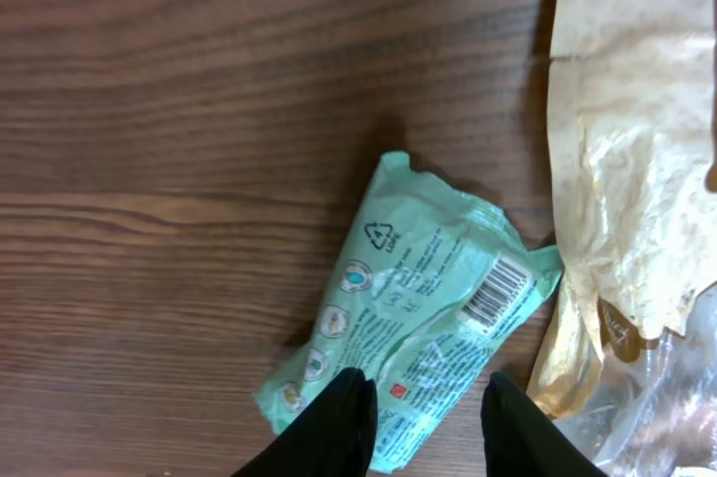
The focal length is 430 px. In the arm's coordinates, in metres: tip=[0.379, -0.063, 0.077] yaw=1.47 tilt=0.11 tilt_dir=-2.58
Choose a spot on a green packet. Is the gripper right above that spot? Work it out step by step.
Green packet: pixel (422, 318)
Where the gripper would land: (430, 287)
Offset right in the picture ≈ -0.002 m
Offset up in the picture ≈ -0.011 m
Picture right, in the arm's axes = (cos(yaw), sin(yaw)) = (cos(1.47), sin(1.47)) = (0.101, 0.995)
Picture up, in the arm's axes = (-sin(yaw), cos(yaw)) = (-0.995, 0.101)
Move = offset right × picture right + offset up × picture up = -0.002 × (0.101, 0.995) + (-0.011) × (-0.995, 0.101) = (0.011, -0.003) m
New position = tip + move = (0.379, -0.063) + (0.011, -0.003) = (0.390, -0.066) m
Distance to move = √(0.011² + (-0.003)²) = 0.011 m
Lined up (within 0.02 m)? 0.011 < 0.02, so yes
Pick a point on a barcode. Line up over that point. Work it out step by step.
Barcode: pixel (496, 290)
Where the gripper would land: (430, 287)
Offset right in the picture ≈ 0.022 m
Offset up in the picture ≈ -0.001 m
Picture right, in the arm's axes = (cos(yaw), sin(yaw)) = (cos(1.47), sin(1.47)) = (0.101, 0.995)
Picture up, in the arm's axes = (-sin(yaw), cos(yaw)) = (-0.995, 0.101)
Move = offset right × picture right + offset up × picture up = 0.022 × (0.101, 0.995) + (-0.001) × (-0.995, 0.101) = (0.003, 0.022) m
New position = tip + move = (0.379, -0.063) + (0.003, 0.022) = (0.382, -0.041) m
Distance to move = √(0.003² + 0.022²) = 0.022 m
Lined up already (within 0.02 m)? 0.022 ≥ 0.02, so no
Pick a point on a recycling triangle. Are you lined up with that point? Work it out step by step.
Recycling triangle: pixel (383, 235)
Where the gripper would land: (430, 287)
Offset right in the picture ≈ -0.016 m
Offset up in the picture ≈ 0.016 m
Picture right, in the arm's axes = (cos(yaw), sin(yaw)) = (cos(1.47), sin(1.47)) = (0.101, 0.995)
Picture up, in the arm's axes = (-sin(yaw), cos(yaw)) = (-0.995, 0.101)
Move = offset right × picture right + offset up × picture up = -0.016 × (0.101, 0.995) + 0.016 × (-0.995, 0.101) = (-0.018, -0.014) m
New position = tip + move = (0.379, -0.063) + (-0.018, -0.014) = (0.361, -0.077) m
Distance to move = √((-0.018)² + (-0.014)²) = 0.023 m
Lined up (within 0.02 m)? 0.023 ≥ 0.02, so no
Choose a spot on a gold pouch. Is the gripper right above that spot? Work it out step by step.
Gold pouch: pixel (635, 158)
Where the gripper would land: (430, 287)
Offset right in the picture ≈ 0.058 m
Offset up in the picture ≈ 0.043 m
Picture right, in the arm's axes = (cos(yaw), sin(yaw)) = (cos(1.47), sin(1.47)) = (0.101, 0.995)
Picture up, in the arm's axes = (-sin(yaw), cos(yaw)) = (-0.995, 0.101)
Move = offset right × picture right + offset up × picture up = 0.058 × (0.101, 0.995) + 0.043 × (-0.995, 0.101) = (-0.037, 0.062) m
New position = tip + move = (0.379, -0.063) + (-0.037, 0.062) = (0.342, -0.001) m
Distance to move = √((-0.037)² + 0.062²) = 0.072 m
Lined up (within 0.02 m)? 0.072 ≥ 0.02, so no
